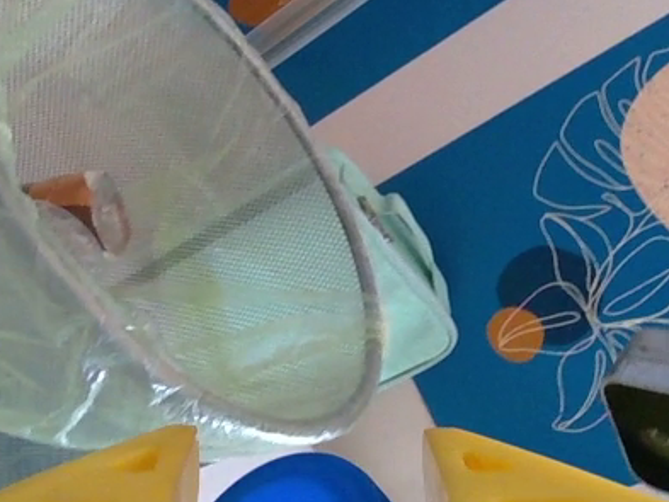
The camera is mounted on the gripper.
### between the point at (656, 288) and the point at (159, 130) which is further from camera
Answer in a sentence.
That would be the point at (656, 288).

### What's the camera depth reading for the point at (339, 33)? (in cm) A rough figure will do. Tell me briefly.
Roughly 83 centimetres from the viewpoint.

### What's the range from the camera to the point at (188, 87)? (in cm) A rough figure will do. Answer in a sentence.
That's 40 centimetres.

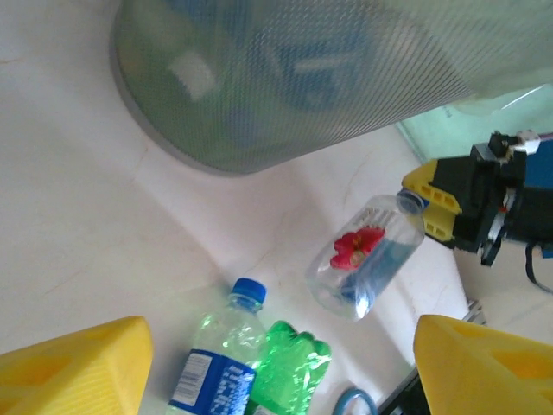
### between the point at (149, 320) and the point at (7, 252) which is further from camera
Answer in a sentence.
That would be the point at (149, 320).

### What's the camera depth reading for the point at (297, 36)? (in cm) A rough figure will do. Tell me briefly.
Roughly 17 centimetres from the viewpoint.

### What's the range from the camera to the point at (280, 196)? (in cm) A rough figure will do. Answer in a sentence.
That's 39 centimetres.

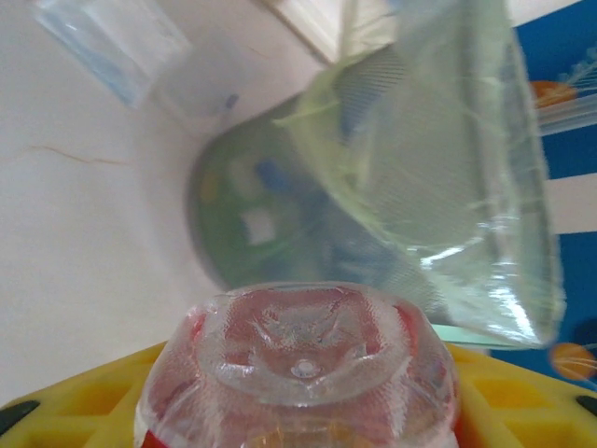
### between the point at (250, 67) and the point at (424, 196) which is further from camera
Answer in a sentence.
That would be the point at (250, 67).

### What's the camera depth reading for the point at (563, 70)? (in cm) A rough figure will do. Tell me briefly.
Roughly 62 centimetres from the viewpoint.

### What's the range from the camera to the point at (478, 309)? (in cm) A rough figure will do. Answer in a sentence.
That's 22 centimetres.

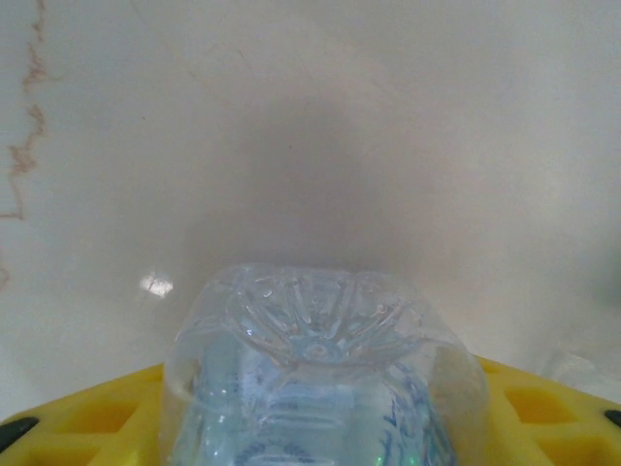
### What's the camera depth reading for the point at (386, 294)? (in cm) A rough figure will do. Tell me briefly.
Roughly 11 centimetres from the viewpoint.

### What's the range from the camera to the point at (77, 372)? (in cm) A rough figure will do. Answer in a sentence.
That's 11 centimetres.

